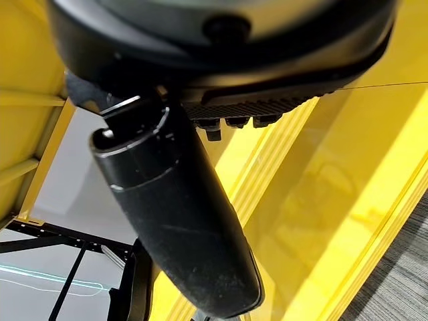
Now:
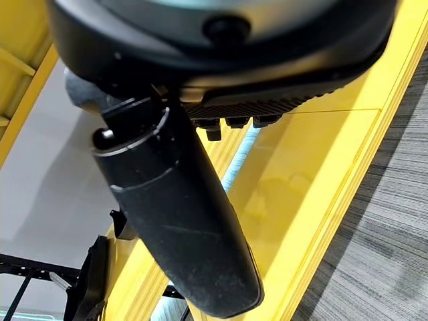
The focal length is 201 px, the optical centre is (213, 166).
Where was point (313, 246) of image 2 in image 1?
[378, 239]
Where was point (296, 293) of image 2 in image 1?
[353, 288]
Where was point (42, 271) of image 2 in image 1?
[95, 244]
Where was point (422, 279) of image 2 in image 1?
out of view
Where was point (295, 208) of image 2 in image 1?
[356, 197]
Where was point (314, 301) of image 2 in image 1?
[367, 297]
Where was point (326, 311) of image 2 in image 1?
[381, 309]
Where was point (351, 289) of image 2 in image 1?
[413, 288]
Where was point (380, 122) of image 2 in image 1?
out of view
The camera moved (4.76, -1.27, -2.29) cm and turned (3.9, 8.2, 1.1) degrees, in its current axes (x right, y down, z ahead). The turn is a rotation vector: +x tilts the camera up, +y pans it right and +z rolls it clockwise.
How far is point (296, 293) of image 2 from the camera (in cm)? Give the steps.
In image 1: (353, 288)
Lens distortion: small
Corrected for the turn = (353, 288) rotated by (-3.9, -8.2, -1.1) degrees = (321, 294)
Disparity in x = 321 − 296 = 25 px
Pixels from centre = 321 − 213 = 108 px
Depth = (focal length × move right − pixels from centre × move ahead) ÷ disparity = (201 × 4.76 − 108 × (-2.29)) ÷ 25 = (956.76 − (-247.32)) ÷ 25 = 1204.08 ÷ 25 = 48.2 cm
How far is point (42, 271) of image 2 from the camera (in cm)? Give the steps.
In image 1: (95, 244)
Lens distortion: small
Corrected for the turn = (95, 244) rotated by (-3.9, -8.2, -1.1) degrees = (50, 272)
Disparity in x = 50 − 42 = 8 px, too small to triangulate
Depth ≈ 68.3 cm
